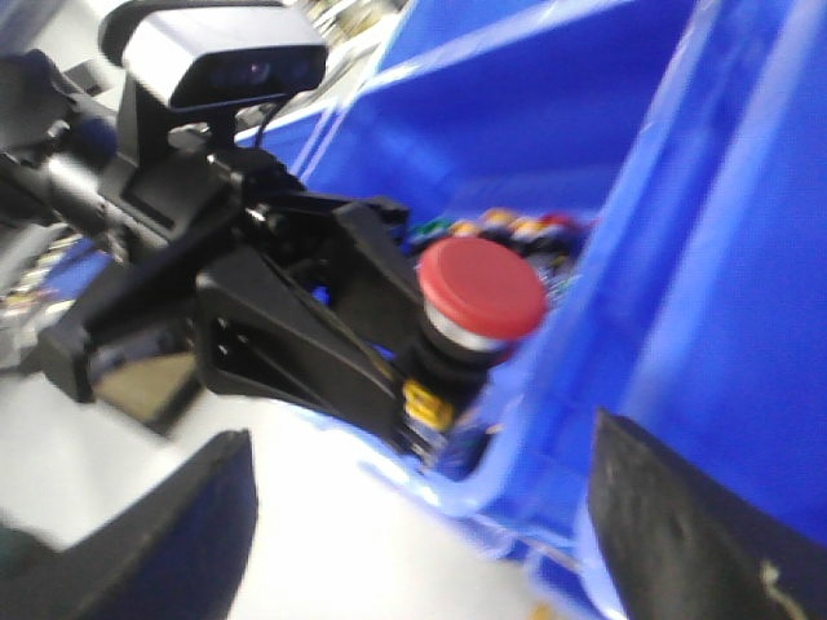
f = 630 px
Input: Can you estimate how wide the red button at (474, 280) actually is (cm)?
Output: 3.8 cm.
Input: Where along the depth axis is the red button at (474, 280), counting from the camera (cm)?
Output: 17.7 cm.
